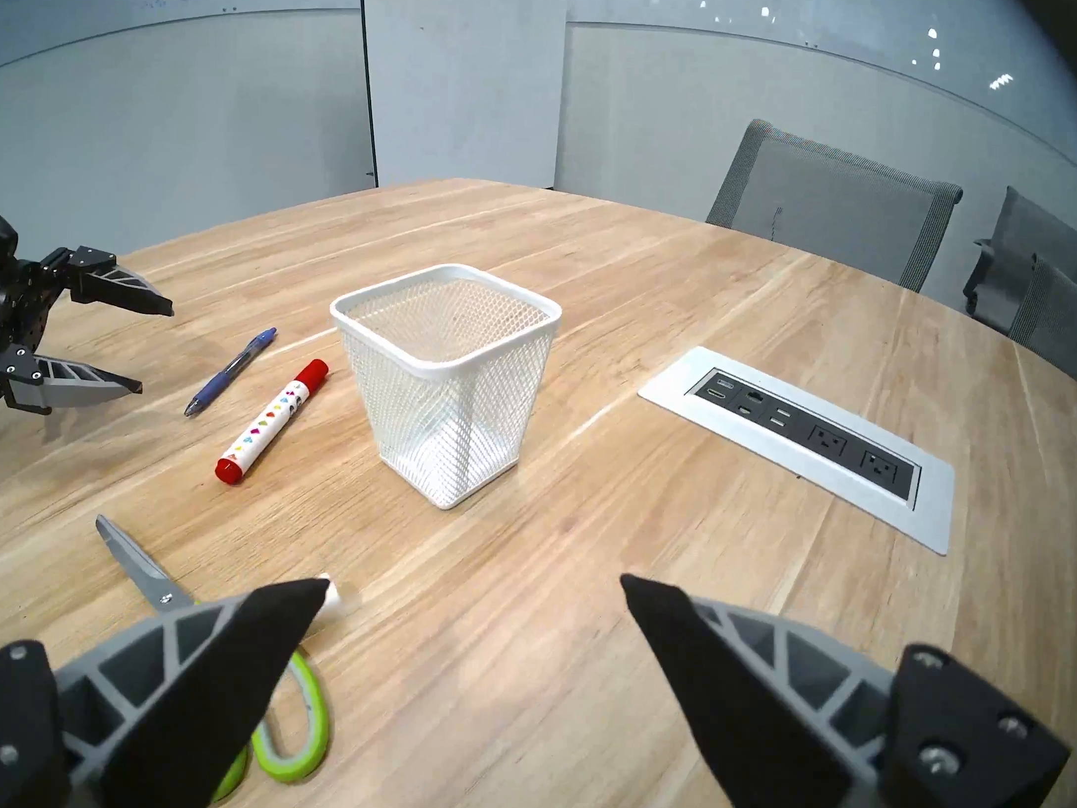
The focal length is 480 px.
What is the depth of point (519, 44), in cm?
203.1
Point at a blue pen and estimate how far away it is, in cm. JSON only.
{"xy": [265, 337], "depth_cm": 44.2}
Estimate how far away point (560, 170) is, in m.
2.698
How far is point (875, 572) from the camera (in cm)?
25.6
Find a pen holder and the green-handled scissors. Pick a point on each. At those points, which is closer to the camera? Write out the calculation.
Pen holder: at (446, 344), depth ≈ 31.4 cm
Green-handled scissors: at (142, 570), depth ≈ 24.5 cm
Depths: 24.5 < 31.4
Closer to the camera: green-handled scissors
